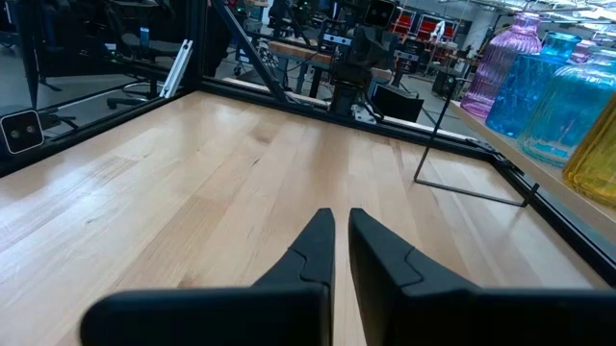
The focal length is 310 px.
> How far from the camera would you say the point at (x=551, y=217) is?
0.497m
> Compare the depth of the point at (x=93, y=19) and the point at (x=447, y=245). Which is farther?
The point at (x=93, y=19)
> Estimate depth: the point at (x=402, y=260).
0.068m
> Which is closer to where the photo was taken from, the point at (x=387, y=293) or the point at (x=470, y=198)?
The point at (x=387, y=293)
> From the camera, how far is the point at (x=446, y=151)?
0.718m
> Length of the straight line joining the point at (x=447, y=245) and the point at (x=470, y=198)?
0.174m
